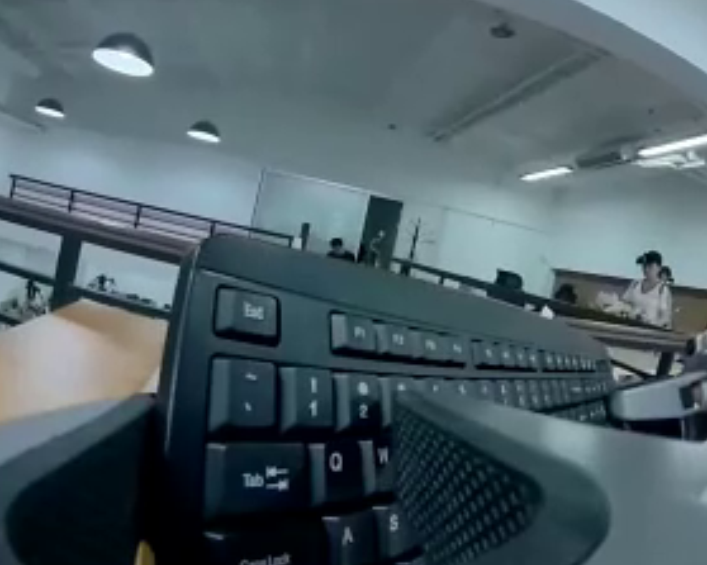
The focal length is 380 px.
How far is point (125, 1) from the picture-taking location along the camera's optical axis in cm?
279.5

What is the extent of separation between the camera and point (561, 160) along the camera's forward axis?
18.880ft

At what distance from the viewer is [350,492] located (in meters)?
0.102

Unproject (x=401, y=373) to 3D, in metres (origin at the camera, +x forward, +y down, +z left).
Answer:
(0.118, 0.028, -0.015)

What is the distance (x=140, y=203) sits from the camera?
5729 millimetres

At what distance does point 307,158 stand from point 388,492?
20.183 feet

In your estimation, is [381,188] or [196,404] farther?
[381,188]

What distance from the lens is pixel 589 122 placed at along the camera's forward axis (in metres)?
4.380

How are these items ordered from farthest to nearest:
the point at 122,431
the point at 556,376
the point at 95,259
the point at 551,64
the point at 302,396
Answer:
the point at 95,259
the point at 551,64
the point at 556,376
the point at 302,396
the point at 122,431

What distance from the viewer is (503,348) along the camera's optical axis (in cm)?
15.3

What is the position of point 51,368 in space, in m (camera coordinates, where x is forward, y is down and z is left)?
(0.551, 0.176, 0.519)

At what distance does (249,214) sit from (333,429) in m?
6.449

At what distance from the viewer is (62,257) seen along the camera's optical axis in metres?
1.009

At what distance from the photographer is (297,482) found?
94 mm

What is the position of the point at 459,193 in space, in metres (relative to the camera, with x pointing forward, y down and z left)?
(6.556, -1.499, -1.883)

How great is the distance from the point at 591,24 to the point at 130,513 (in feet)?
6.413

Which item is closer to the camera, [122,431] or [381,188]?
[122,431]

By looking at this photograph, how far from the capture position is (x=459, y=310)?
141 mm

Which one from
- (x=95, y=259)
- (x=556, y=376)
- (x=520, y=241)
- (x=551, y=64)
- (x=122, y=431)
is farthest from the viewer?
(x=520, y=241)

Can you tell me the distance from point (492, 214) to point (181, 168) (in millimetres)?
5526

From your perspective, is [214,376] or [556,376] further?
[556,376]

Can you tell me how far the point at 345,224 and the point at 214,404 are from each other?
6.578 metres

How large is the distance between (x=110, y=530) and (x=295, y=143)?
617.9 cm
